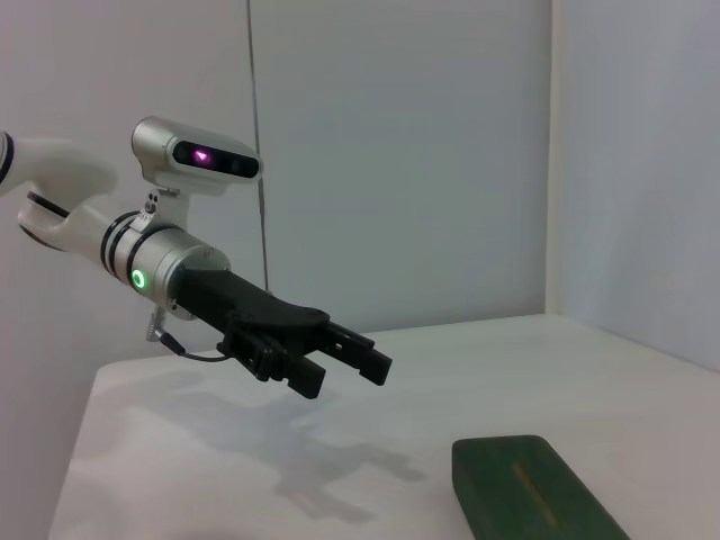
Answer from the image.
(1) Next: the surface at (380, 299) or the surface at (178, 71), which is closer to the camera?
Solution: The surface at (178, 71).
(2) whats closer to the camera the case or the surface at (555, 354)
Solution: The case.
(3) Report the depth value at the surface at (668, 110). [cm]
Solution: Roughly 74 centimetres.
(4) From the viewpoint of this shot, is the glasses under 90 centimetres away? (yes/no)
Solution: No glasses visible.
